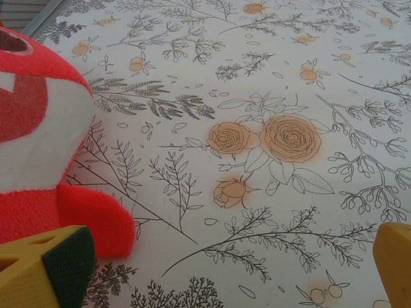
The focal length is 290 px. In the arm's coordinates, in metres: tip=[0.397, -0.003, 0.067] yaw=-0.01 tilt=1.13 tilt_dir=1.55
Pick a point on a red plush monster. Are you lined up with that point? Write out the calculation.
Red plush monster: pixel (37, 152)
Where the gripper would land if lowered vertically: (230, 282)
Offset right in the image ≈ -0.082 m
Offset up in the image ≈ 0.038 m
Image right, in the arm's axes = (cos(yaw), sin(yaw)) = (cos(-0.01), sin(-0.01)) = (1.000, -0.010)
Image up, in the arm's axes = (-sin(yaw), cos(yaw)) = (0.010, 1.000)
Move = offset right * image right + offset up * image up = -0.082 * (1.000, -0.010) + 0.038 * (0.010, 1.000) = (-0.082, 0.039) m
Goal = tip + move = (0.397, -0.003) + (-0.082, 0.039) = (0.315, 0.036) m
Length of the move = sqrt((-0.082)^2 + 0.039^2) = 0.091 m
Lined up (within 0.02 m)? 0.091 >= 0.02, so no
